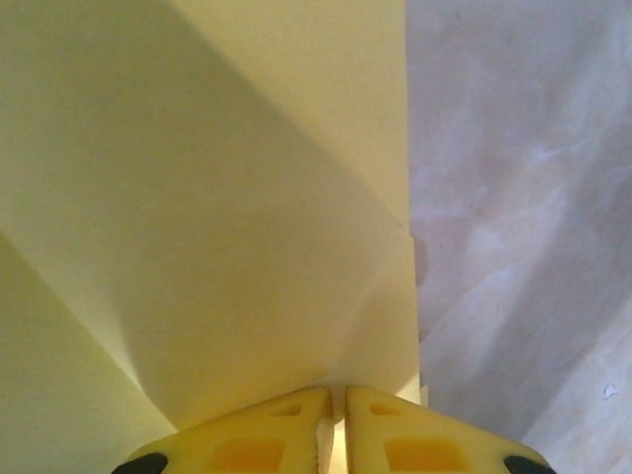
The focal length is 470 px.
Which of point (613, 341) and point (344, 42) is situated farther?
point (613, 341)

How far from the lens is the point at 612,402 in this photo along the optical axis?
0.197 m

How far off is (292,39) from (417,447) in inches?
2.51

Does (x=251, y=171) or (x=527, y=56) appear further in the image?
(x=527, y=56)

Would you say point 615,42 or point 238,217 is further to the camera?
point 615,42

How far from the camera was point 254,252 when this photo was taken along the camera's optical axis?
76 mm

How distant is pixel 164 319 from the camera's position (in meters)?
0.070

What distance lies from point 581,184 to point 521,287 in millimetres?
33

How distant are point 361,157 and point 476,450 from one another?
0.049 metres

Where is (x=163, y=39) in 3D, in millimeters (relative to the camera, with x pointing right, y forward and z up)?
(-19, 58, 25)

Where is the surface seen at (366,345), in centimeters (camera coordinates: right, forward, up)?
(1.1, 9.6, -2.2)

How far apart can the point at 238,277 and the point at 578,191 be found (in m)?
0.100

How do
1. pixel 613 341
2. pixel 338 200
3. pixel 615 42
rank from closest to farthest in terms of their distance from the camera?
1. pixel 338 200
2. pixel 615 42
3. pixel 613 341

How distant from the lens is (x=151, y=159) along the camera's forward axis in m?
0.062

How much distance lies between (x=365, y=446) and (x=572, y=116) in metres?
0.094

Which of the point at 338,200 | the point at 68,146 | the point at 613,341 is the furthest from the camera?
the point at 613,341

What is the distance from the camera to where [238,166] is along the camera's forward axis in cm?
7.0

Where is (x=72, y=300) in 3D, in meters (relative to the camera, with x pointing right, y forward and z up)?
(-0.032, 0.062, -0.008)

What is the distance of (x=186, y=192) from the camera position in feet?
0.218

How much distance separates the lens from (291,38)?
67 mm

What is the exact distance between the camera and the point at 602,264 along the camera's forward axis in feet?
0.486

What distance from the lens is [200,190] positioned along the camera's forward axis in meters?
0.068

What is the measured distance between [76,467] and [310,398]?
3.7 centimetres
